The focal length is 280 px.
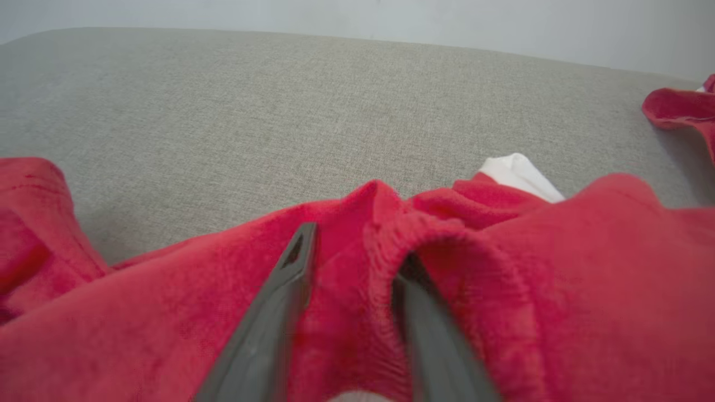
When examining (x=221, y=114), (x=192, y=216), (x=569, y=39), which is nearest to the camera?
(x=192, y=216)

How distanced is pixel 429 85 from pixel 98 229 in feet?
0.784

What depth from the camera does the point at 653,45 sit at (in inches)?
13.27

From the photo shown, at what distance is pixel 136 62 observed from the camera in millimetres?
272

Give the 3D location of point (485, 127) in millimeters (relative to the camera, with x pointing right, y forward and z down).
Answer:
(84, 179, -63)

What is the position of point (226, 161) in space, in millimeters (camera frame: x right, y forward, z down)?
(-81, 169, -38)

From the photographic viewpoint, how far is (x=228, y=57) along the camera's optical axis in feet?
0.859

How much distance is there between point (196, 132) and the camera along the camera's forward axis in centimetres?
18.8

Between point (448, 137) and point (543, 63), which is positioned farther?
point (543, 63)

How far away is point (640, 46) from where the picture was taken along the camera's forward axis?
34.3 cm

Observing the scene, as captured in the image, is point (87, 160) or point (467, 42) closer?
point (87, 160)

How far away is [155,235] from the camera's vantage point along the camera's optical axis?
0.467 feet

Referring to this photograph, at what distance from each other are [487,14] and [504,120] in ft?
0.975

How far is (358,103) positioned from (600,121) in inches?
6.63

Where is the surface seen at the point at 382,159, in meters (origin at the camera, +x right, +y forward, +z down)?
(0.015, 0.164, -0.038)

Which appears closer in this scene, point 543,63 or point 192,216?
point 192,216

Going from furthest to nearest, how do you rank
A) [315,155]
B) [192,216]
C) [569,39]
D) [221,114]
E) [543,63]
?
[569,39] > [543,63] > [221,114] > [315,155] > [192,216]

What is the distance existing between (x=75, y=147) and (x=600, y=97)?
390mm

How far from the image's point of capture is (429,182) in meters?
0.152

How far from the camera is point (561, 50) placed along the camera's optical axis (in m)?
0.374

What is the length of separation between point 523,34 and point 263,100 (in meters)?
0.386

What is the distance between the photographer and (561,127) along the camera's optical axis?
178 millimetres
